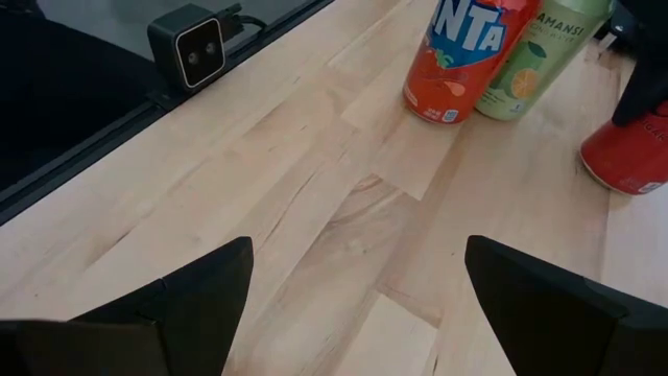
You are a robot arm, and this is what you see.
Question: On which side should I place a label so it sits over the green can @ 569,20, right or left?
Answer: right

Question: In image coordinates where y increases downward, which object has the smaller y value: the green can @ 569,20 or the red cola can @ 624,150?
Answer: the green can

